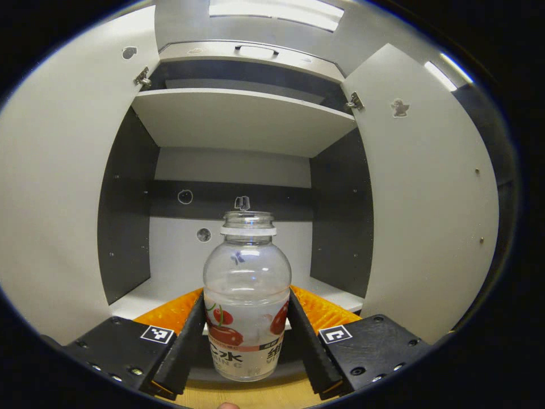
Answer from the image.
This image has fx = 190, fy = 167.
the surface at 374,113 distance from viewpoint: 28.2 centimeters
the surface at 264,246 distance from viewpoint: 11.5 centimeters
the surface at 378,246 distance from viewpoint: 29.0 centimeters
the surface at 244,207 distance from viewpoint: 48.8 centimeters
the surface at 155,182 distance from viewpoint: 41.7 centimeters
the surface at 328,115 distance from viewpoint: 33.1 centimeters
